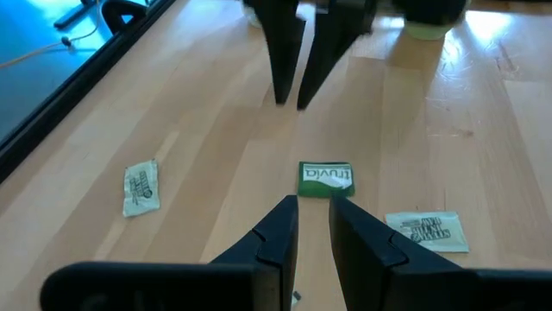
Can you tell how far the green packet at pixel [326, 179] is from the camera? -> about 26.9 centimeters
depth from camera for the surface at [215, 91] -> about 36.2 centimeters
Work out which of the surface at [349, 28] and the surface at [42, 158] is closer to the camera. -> the surface at [349, 28]
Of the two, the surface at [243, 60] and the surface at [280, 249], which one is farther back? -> the surface at [243, 60]
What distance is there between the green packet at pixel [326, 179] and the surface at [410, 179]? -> about 8.1 centimeters
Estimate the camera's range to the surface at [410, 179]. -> about 26.9 centimeters
